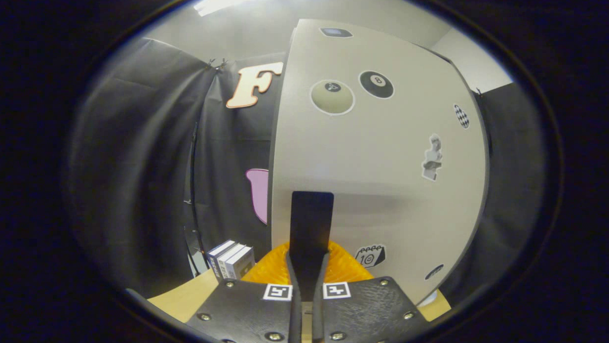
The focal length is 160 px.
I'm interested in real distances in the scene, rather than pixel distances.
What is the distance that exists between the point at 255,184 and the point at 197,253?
23.40 inches

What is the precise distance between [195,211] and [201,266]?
0.407 meters

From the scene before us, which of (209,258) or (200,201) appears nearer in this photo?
(209,258)

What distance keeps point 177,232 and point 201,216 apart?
6.51 inches

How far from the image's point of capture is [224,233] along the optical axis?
620mm

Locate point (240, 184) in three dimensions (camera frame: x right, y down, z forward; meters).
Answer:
(-0.266, 0.058, 0.636)

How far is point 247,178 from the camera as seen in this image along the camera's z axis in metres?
0.635

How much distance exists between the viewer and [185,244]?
56.3cm

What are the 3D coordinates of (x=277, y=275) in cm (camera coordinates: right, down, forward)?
(-1.8, 7.6, 8.2)

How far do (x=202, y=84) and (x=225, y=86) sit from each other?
0.453 feet

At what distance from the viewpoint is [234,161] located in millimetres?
642

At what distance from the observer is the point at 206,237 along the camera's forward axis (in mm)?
624

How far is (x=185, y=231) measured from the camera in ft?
2.024

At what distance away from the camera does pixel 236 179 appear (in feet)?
2.091

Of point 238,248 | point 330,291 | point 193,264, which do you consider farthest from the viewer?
point 193,264

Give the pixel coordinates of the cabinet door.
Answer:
(379, 162)

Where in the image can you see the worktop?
[187,297]

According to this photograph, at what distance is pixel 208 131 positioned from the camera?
2.083 feet
